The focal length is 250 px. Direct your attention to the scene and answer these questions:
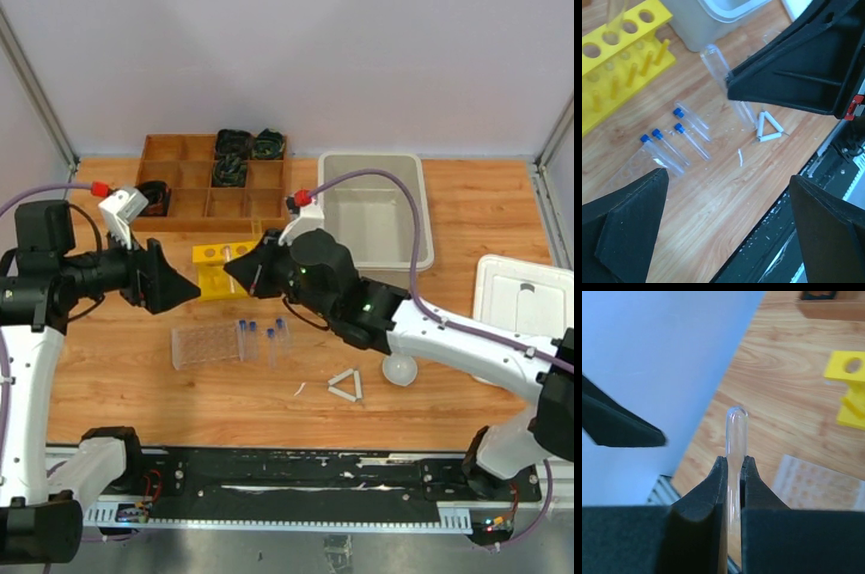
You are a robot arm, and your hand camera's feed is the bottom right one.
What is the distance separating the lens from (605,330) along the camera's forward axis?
1.716 feet

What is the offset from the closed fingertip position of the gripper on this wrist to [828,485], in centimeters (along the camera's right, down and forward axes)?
(14.6, 5.9, 21.2)

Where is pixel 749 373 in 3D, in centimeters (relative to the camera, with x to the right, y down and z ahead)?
(6.0, -13.5, 57.5)

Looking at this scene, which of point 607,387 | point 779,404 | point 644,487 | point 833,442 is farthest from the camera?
point 644,487

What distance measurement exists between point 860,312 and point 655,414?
48.6 centimetres

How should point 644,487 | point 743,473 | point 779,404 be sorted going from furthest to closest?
1. point 644,487
2. point 779,404
3. point 743,473

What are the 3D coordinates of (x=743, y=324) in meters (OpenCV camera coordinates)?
(0.054, -0.289, 0.675)

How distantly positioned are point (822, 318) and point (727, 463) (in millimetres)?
446

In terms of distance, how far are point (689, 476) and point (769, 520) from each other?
1.973 feet

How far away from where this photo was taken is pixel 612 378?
562 mm

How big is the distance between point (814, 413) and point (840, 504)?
15.6cm

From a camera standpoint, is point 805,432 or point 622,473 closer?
point 805,432

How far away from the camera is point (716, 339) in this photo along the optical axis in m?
0.649

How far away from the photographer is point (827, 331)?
0.449 metres

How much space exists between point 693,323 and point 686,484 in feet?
1.262

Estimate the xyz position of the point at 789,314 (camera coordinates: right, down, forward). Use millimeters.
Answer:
(143, -256, 534)

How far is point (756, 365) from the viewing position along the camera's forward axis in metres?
0.565

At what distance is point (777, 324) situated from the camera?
0.552m

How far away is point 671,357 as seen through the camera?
1.997 ft

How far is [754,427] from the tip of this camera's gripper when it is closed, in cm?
36.7

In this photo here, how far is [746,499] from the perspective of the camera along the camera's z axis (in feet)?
0.279

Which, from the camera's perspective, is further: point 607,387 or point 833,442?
point 607,387

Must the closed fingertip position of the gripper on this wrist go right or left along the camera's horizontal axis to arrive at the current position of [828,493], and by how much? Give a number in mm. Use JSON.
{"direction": "right", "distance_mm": 144}

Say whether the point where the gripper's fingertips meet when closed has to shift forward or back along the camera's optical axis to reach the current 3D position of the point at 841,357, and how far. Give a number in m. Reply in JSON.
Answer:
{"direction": "forward", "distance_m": 0.161}

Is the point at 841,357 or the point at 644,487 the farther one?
the point at 644,487

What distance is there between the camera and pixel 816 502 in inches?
14.45

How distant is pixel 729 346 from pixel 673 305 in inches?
6.85
